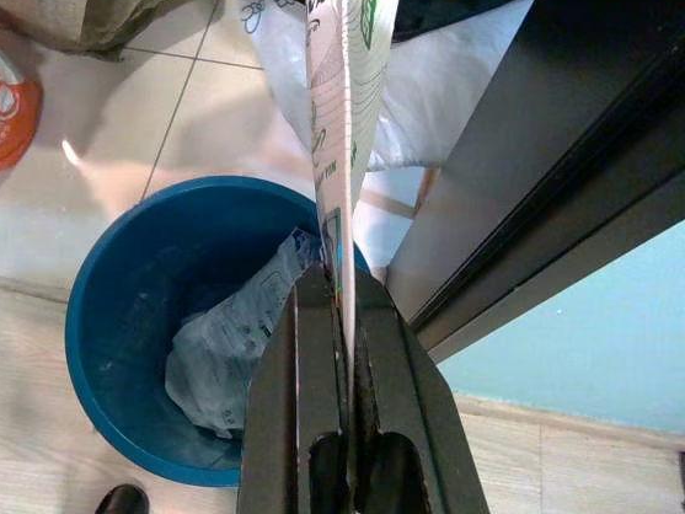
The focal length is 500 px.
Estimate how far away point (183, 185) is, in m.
0.53
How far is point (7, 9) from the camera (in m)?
0.78
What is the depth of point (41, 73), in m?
0.98
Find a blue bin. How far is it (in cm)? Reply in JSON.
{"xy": [183, 249], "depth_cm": 60.8}
